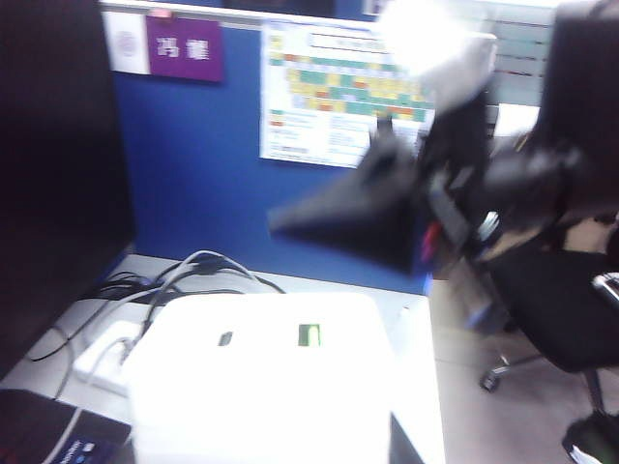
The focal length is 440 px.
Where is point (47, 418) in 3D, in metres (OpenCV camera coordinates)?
(-0.307, 0.211, 0.501)

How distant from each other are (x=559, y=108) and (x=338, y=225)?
0.134 meters

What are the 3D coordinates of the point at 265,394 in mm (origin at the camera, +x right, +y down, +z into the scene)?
(-8, 25, 67)

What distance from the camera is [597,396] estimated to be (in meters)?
1.485

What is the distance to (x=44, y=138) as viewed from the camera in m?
0.388

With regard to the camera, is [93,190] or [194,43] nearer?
[93,190]

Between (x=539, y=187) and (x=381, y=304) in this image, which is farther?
(x=381, y=304)

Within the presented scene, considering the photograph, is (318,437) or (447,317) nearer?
(318,437)

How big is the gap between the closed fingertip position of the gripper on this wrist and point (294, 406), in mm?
30

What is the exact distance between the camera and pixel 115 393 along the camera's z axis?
21.36 inches

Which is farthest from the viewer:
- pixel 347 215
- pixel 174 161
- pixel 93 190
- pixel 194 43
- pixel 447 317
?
pixel 447 317

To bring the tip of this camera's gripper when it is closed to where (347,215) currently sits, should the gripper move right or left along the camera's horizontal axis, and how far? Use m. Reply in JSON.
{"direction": "right", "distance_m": 0.025}

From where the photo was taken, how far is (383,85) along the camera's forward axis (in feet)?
2.086

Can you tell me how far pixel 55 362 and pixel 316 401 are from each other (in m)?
0.630

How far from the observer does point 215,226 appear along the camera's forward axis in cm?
80.6

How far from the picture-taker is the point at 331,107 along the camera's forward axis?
66.0 cm

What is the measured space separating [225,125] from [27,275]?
1.253ft

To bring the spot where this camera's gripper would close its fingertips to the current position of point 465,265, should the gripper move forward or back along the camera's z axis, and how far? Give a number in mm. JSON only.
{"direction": "forward", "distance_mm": 129}

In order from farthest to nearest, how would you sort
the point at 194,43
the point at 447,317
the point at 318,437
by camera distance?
the point at 447,317, the point at 194,43, the point at 318,437

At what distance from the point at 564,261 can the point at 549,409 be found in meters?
0.531

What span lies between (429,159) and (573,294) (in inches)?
54.26

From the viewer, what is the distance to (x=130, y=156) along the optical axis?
0.751 meters

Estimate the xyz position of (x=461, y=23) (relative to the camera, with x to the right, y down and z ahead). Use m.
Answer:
(0.060, -0.088, 0.184)

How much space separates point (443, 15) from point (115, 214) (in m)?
0.457

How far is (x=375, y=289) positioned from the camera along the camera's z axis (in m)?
0.826

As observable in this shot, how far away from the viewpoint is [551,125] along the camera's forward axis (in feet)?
0.805

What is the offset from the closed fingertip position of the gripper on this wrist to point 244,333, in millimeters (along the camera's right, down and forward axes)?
(-4, -20, -17)
